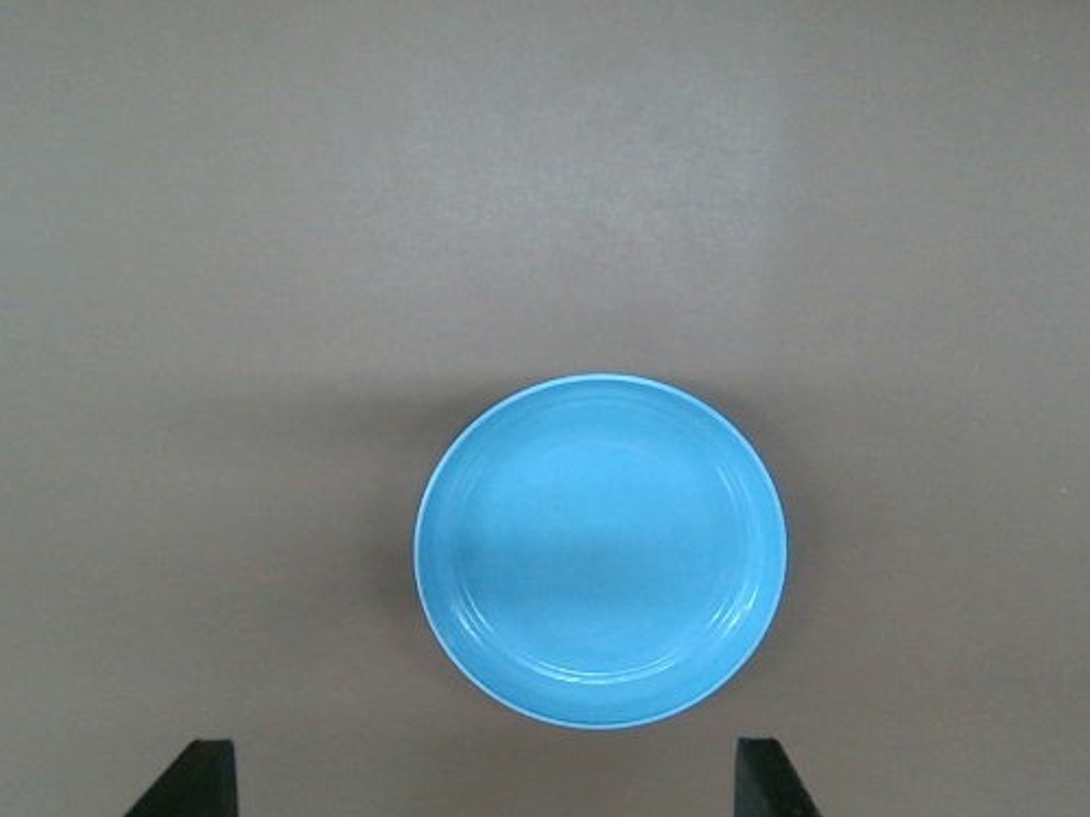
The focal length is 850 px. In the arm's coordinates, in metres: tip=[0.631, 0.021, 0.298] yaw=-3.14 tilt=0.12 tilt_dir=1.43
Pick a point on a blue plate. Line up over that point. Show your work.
Blue plate: pixel (601, 538)
Going straight down, the gripper lands at: (532, 437)
Offset right in the picture ≈ 0.037 m
Offset up in the picture ≈ -0.058 m
Picture right, in the arm's axes = (cos(yaw), sin(yaw)) = (cos(-3.14), sin(-3.14)) = (-1.000, -0.002)
Picture up, in the arm's axes = (-sin(yaw), cos(yaw)) = (0.002, -1.000)
Move = offset right × picture right + offset up × picture up = 0.037 × (-1.000, -0.002) + (-0.058) × (0.002, -1.000) = (-0.037, 0.058) m
Goal = tip + move = (0.631, 0.021) + (-0.037, 0.058) = (0.594, 0.079) m
Length of the move = √((-0.037)² + 0.058²) = 0.069 m
Lined up before moving (within 0.02 m)? 0.069 ≥ 0.02, so no
